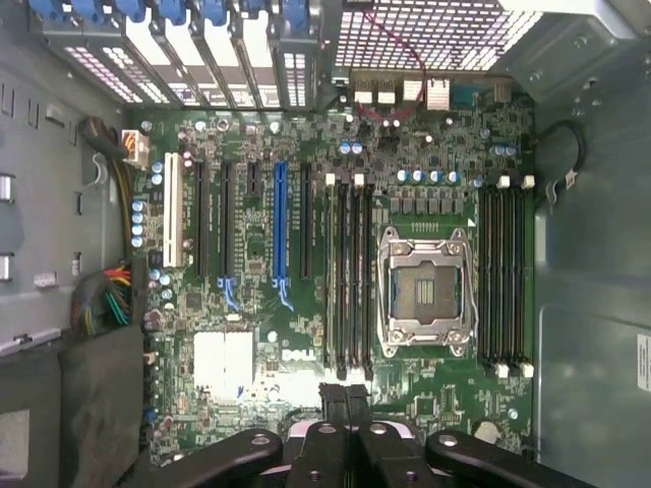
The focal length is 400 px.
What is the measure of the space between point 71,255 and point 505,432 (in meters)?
0.35

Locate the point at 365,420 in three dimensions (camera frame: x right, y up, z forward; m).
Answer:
(0.011, -0.047, 0.110)

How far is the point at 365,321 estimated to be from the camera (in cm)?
32.1

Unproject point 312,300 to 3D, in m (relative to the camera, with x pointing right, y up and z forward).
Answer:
(-0.010, -0.041, 0.321)

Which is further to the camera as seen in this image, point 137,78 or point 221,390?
point 221,390

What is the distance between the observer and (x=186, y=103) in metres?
0.31

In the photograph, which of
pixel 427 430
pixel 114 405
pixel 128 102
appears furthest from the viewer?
pixel 427 430

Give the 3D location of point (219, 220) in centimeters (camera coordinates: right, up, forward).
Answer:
(-8.4, 2.3, 31.8)

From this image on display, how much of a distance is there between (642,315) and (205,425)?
307mm

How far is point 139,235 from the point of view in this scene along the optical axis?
312 millimetres

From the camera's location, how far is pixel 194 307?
12.47 inches

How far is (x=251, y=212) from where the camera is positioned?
0.32 meters

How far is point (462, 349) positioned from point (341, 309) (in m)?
0.10

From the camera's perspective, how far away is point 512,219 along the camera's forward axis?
0.33 meters

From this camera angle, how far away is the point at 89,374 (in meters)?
0.22

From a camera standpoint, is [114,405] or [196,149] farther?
[196,149]

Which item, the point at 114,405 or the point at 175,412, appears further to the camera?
the point at 175,412

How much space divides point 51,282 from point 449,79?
0.30 meters

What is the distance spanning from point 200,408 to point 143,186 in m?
0.18

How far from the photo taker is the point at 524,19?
22.5 centimetres

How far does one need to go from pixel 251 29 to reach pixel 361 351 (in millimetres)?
236

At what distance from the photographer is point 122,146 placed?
0.28 meters

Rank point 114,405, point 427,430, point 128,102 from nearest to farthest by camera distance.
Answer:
point 114,405, point 128,102, point 427,430
